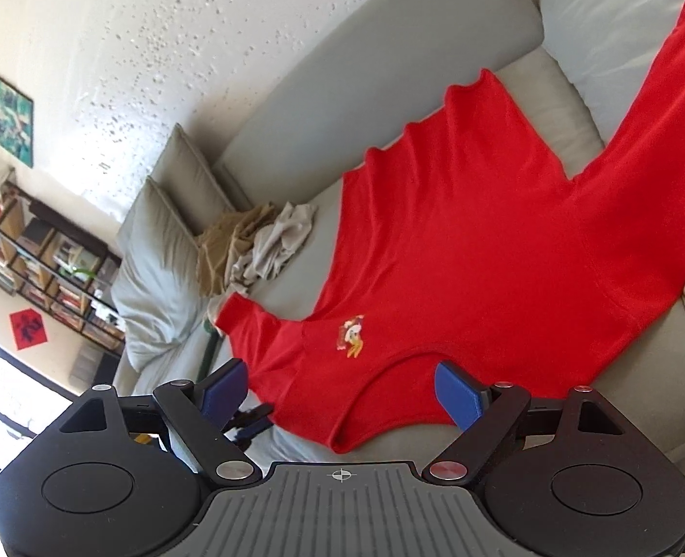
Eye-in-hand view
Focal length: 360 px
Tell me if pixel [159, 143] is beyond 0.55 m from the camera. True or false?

true

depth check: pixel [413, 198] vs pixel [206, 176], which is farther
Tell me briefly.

Pixel [206, 176] sits farther back.

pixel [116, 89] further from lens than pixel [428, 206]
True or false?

true

